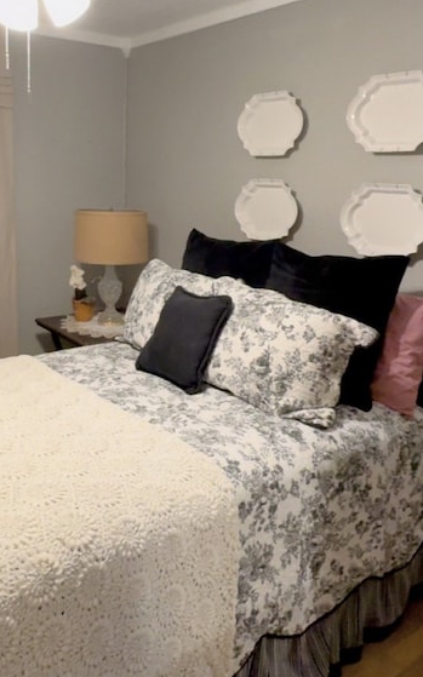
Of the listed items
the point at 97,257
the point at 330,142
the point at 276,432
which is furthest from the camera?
the point at 97,257

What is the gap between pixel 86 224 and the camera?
10.9 ft

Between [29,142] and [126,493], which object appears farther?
[29,142]

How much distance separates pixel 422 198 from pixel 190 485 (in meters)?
1.53

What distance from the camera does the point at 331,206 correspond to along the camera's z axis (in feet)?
9.15

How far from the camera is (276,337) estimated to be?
7.09 feet

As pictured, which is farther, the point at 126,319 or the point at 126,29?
the point at 126,29

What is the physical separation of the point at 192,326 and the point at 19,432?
83cm

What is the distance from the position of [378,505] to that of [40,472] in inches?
46.1

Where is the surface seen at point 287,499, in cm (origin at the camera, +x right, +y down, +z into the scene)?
(21, 45, 176)

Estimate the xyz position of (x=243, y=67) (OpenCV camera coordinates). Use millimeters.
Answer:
(150, -1354, 3100)

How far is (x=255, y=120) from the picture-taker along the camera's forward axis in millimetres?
3025

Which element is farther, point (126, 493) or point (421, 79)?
point (421, 79)

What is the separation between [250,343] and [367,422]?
475 millimetres

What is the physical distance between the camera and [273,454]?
5.89 ft

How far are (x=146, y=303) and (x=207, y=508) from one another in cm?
137

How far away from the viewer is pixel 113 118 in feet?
12.6

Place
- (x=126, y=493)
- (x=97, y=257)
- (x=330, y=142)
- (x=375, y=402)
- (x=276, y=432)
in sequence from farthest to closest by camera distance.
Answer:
(x=97, y=257), (x=330, y=142), (x=375, y=402), (x=276, y=432), (x=126, y=493)

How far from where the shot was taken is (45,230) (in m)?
3.65

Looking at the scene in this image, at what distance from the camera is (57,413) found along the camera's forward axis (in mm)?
1925

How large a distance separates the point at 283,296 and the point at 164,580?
1.26 meters

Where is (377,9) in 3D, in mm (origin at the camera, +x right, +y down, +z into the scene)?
(651, -1309, 2523)

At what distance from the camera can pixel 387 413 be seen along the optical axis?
2.24 metres
